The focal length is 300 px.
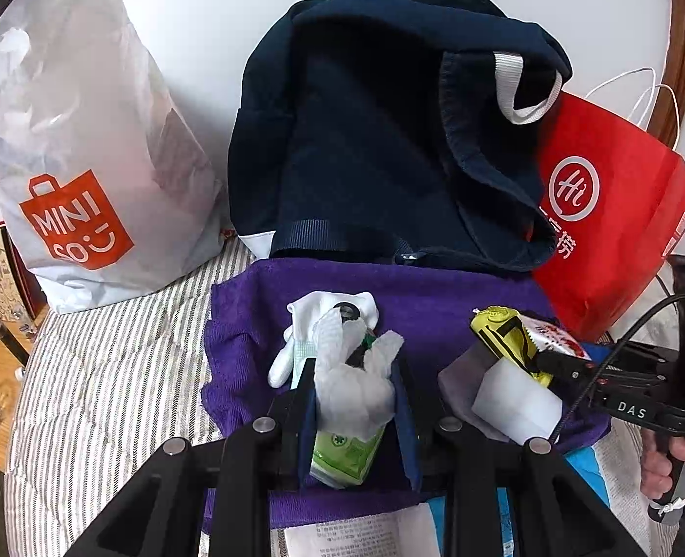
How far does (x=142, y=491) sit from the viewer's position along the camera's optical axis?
0.158ft

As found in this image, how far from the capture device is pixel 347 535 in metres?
0.14

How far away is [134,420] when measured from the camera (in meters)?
0.17

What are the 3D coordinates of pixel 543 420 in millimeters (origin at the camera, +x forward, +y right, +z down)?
(181, 161, 114)

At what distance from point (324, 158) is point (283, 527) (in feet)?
1.09

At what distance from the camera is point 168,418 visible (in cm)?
18.4

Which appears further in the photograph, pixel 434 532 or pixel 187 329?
pixel 187 329

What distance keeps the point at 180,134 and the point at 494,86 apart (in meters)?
0.27

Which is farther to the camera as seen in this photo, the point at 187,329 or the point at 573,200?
the point at 573,200

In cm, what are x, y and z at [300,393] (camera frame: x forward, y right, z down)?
(9.5, -1.4, 3.8)

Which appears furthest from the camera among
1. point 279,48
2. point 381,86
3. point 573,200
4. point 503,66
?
point 573,200

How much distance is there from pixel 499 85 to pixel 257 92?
21.9 cm

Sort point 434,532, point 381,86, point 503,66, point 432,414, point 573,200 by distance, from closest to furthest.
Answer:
point 432,414
point 434,532
point 503,66
point 381,86
point 573,200

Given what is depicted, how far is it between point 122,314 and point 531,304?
17.75 inches

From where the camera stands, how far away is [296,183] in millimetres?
300

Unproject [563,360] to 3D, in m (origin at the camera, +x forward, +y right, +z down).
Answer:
(0.175, 0.167, 0.060)

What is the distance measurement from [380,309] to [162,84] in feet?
0.96

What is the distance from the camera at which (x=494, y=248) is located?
30.9 cm

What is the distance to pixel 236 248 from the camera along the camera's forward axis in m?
0.34

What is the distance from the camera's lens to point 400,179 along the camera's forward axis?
0.32 metres

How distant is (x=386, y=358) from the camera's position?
5.03 inches

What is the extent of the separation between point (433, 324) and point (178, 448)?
0.858ft

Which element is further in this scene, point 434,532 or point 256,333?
point 256,333
